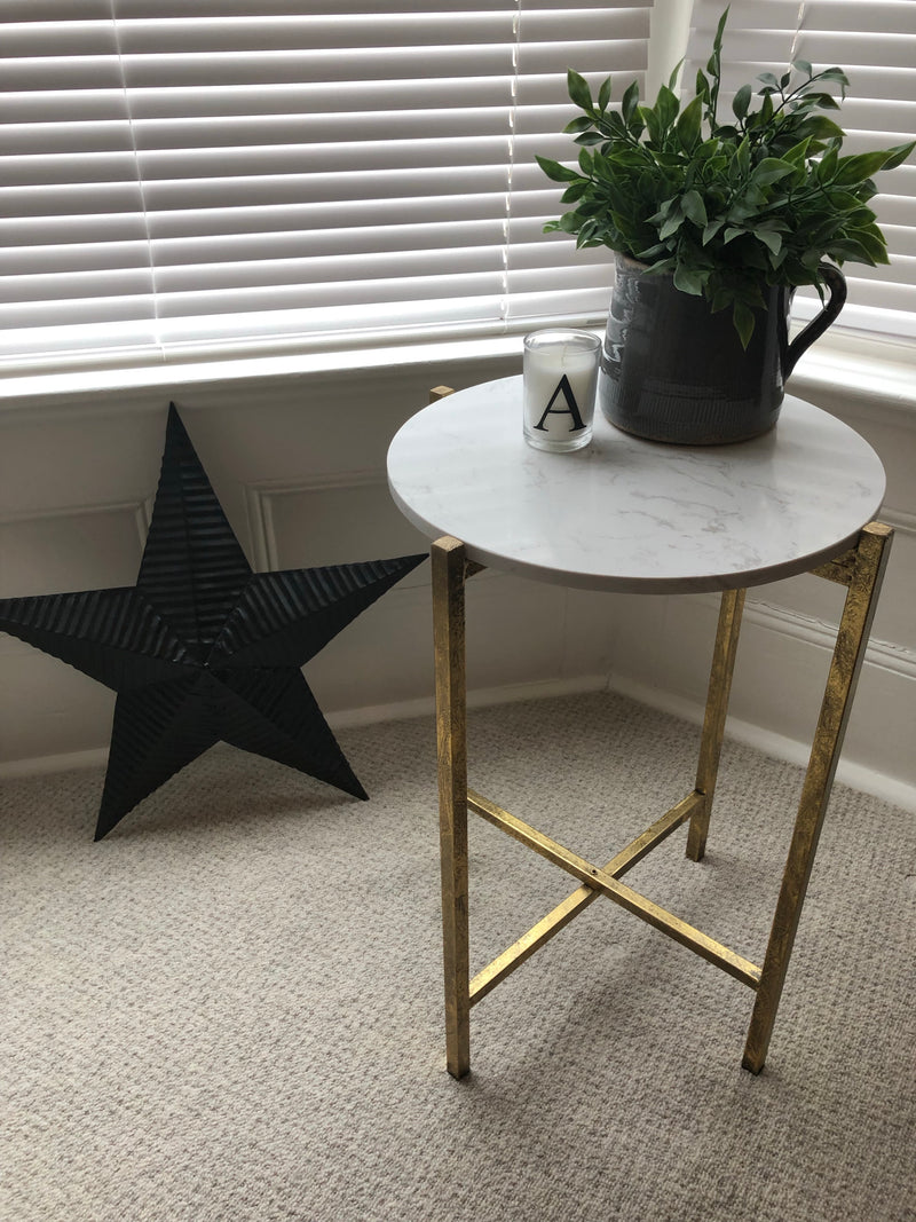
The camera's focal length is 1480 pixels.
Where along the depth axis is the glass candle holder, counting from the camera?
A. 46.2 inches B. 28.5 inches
A
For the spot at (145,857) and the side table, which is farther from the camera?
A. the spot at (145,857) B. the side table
A
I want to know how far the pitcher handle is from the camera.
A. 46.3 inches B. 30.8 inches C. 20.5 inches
A
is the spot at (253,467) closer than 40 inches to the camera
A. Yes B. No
B
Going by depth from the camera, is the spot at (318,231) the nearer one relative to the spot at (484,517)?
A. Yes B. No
B
